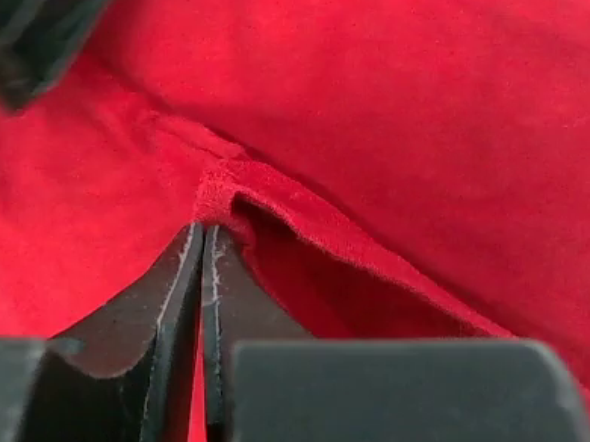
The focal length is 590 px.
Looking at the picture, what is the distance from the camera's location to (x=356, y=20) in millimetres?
195

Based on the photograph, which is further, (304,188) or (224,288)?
(304,188)

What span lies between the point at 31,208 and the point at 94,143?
0.144ft

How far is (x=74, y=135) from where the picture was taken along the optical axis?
23.5cm

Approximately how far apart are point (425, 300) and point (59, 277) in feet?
0.48

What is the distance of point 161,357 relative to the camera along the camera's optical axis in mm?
72

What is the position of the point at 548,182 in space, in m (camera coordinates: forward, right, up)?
(0.185, 0.075, 0.012)

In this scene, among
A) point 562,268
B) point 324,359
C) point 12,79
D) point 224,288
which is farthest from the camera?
point 562,268

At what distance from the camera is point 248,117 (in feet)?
0.68

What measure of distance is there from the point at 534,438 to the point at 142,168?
0.677 ft

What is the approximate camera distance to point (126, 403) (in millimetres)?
47

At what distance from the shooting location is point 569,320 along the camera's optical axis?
0.19 m

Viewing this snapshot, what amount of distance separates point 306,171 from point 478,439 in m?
0.17

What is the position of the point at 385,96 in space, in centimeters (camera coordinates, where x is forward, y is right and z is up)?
(19.6, 2.9, 4.1)

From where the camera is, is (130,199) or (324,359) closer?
(324,359)

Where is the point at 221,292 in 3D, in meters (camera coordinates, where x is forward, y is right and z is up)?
(0.100, -0.013, -0.012)

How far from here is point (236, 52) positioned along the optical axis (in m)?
0.21

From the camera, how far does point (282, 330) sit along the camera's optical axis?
0.09 m

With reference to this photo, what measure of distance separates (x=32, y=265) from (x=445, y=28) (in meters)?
0.19

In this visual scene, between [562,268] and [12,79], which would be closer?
[12,79]

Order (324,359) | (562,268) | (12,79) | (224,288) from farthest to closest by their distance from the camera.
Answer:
(562,268) → (12,79) → (224,288) → (324,359)

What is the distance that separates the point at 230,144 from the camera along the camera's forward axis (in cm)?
20.9
